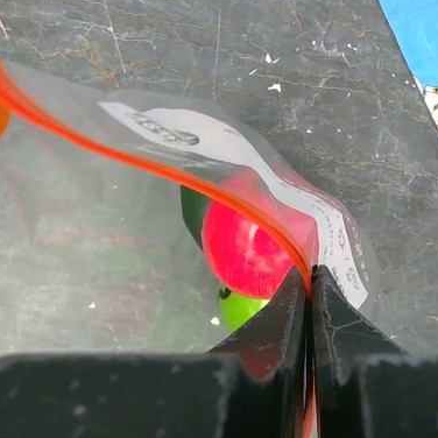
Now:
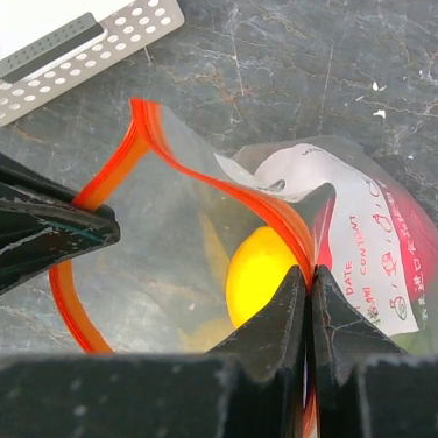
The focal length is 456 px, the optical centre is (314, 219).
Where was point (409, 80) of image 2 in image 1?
[302, 52]
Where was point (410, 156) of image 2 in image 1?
[308, 131]
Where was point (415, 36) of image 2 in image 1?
[305, 4]
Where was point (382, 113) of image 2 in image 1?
[278, 87]
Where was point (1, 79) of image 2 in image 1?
out of view
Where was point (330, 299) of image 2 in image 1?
on the gripper
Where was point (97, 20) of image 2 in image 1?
out of view
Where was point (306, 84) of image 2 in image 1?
[195, 58]
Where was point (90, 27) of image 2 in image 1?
out of view
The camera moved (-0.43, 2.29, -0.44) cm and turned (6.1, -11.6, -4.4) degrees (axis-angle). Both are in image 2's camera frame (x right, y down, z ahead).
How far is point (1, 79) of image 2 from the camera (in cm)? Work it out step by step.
In image 1: out of view, so can't triangulate
Depth by eye ≈ 33.2 cm
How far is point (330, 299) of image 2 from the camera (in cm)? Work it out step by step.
In image 1: it moves with the camera, so can't triangulate
Depth by eye ≈ 11.1 cm
